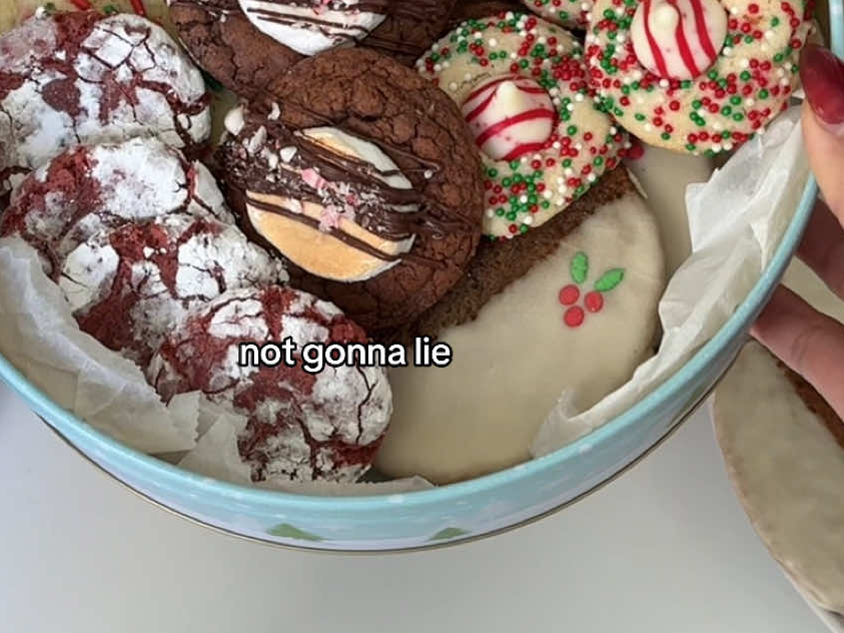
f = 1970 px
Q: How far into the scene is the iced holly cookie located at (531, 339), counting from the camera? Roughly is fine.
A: approximately 476 mm
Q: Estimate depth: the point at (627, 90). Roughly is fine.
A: approximately 484 mm
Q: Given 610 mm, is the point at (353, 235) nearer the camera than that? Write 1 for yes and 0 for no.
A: 1
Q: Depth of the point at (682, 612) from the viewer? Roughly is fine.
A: approximately 506 mm
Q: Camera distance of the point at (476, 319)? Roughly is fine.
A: approximately 480 mm
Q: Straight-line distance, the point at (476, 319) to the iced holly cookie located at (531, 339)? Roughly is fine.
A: approximately 14 mm
